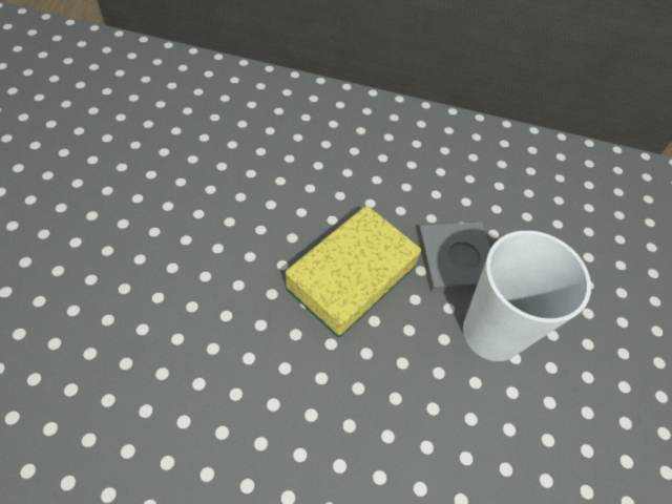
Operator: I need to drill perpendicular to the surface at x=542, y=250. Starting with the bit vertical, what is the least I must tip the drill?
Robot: 84°
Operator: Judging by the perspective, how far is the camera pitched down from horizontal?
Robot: 58°
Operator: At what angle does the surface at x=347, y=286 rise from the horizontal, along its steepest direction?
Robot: 0°
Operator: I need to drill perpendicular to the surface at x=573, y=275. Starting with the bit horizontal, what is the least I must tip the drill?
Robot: 6°
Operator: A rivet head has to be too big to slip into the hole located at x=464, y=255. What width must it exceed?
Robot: 3 centimeters
